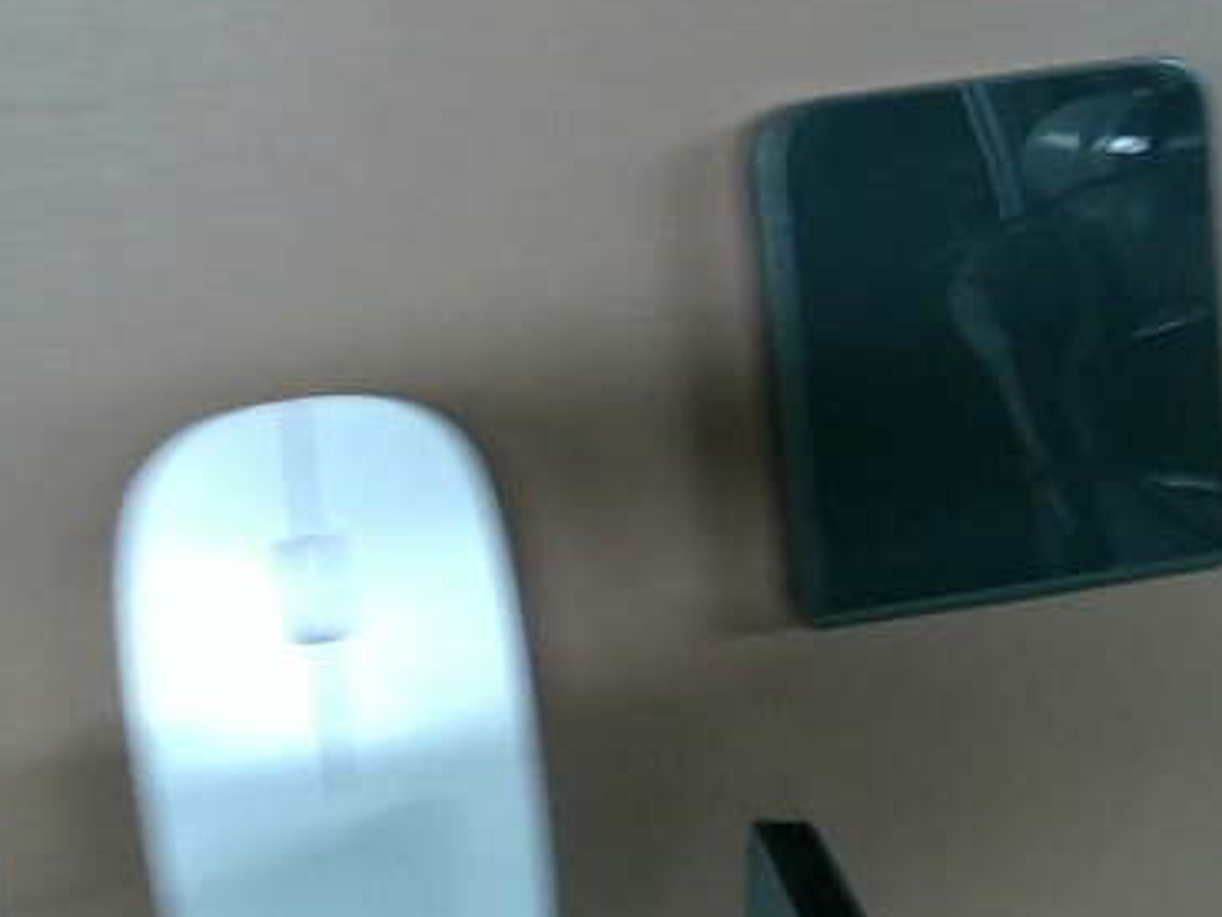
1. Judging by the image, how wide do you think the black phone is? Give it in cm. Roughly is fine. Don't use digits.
Eight centimetres
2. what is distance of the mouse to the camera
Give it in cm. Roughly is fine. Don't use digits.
Twenty centimetres
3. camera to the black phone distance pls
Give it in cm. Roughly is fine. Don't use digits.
Twenty-one centimetres
